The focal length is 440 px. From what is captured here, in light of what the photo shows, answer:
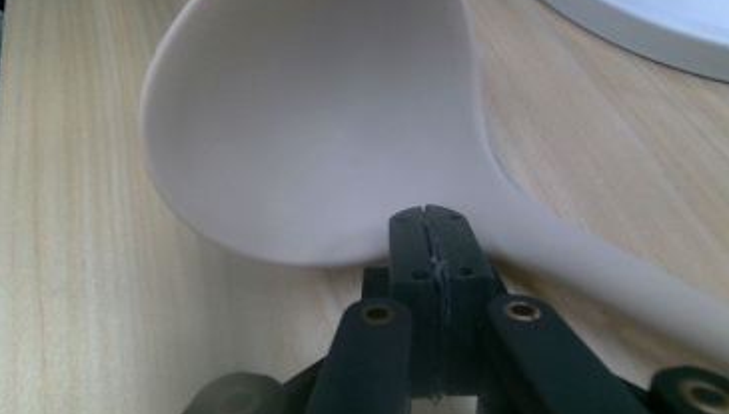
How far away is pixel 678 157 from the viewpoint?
4.95 inches

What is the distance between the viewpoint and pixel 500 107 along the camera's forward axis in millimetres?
139

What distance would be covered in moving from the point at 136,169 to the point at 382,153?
8.1 centimetres

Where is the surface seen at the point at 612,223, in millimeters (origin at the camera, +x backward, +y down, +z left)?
(-117, 4, -69)

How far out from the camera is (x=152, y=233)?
0.125m

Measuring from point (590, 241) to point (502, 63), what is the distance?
82mm

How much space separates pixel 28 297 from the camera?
11.8cm

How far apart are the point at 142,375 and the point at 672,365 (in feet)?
0.385

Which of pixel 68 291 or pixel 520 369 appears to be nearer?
pixel 520 369

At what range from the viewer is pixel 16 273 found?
122mm

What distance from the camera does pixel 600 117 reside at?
13.5 cm

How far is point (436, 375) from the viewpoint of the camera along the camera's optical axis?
0.074 m

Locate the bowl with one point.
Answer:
(312,107)

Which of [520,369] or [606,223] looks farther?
[606,223]

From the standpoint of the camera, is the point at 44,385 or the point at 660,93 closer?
the point at 44,385

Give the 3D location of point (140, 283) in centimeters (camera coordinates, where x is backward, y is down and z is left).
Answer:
(-11.8, 2.0, 5.9)

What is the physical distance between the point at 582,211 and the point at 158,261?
118 millimetres

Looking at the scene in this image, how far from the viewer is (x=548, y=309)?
66mm
